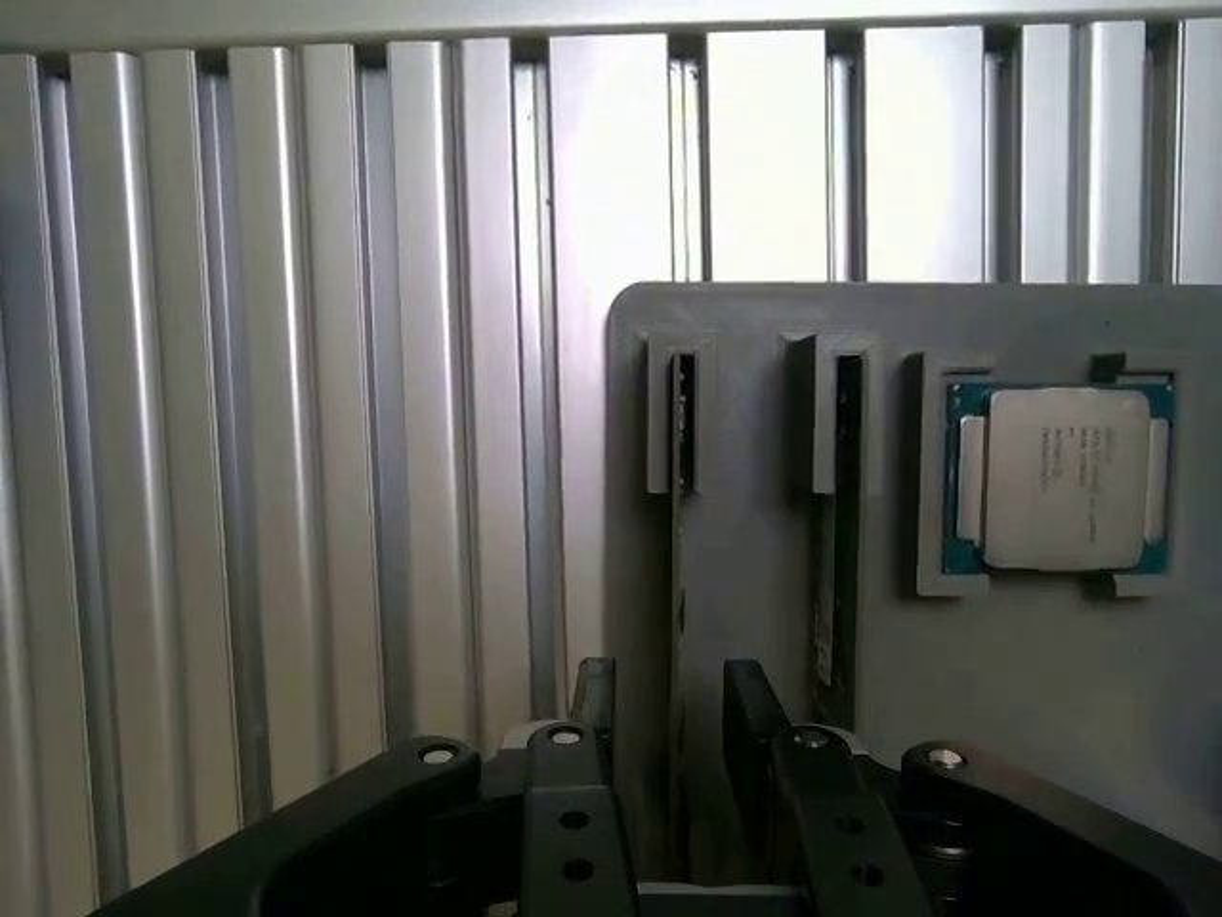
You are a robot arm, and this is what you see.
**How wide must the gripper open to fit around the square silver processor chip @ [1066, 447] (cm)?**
3.8 centimetres.

